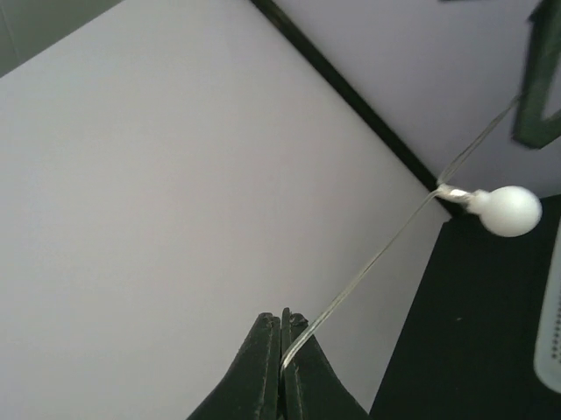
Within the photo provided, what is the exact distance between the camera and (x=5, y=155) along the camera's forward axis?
1.711ft

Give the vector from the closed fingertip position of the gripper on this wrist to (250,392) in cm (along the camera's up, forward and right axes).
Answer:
(0.4, -4.0, -0.6)

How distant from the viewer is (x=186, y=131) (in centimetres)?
67.3

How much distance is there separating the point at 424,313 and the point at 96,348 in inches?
27.14

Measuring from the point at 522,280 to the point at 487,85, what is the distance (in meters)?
0.409

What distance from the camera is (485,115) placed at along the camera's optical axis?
0.768 metres

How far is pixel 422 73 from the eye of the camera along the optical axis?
77.5cm

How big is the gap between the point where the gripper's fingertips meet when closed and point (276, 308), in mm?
617

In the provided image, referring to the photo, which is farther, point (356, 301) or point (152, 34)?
point (356, 301)

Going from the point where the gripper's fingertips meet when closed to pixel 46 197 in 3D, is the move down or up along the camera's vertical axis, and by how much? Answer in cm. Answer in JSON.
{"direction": "up", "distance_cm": 5.6}

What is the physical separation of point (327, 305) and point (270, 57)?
588mm

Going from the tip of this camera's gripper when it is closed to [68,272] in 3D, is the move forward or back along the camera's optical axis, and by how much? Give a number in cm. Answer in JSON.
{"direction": "forward", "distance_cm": 43.7}

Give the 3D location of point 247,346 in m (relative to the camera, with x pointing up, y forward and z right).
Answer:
(-0.028, 0.072, -0.007)

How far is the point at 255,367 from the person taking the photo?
2.48 inches

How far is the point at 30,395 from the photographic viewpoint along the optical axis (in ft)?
1.580

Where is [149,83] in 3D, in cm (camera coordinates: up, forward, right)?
(24.7, 65.7, -25.5)

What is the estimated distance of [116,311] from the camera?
551 millimetres

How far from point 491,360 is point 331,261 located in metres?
0.351

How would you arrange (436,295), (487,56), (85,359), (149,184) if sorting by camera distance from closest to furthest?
(85,359) → (149,184) → (487,56) → (436,295)

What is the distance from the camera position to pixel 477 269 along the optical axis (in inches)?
30.95

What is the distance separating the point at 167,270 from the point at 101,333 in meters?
0.139

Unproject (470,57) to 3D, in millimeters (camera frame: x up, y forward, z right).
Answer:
(316, 695, 384)

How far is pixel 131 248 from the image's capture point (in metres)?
0.582

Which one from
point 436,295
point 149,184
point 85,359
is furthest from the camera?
point 436,295

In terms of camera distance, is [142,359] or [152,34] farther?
[152,34]

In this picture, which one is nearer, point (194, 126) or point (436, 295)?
point (194, 126)

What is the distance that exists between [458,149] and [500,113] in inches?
5.47
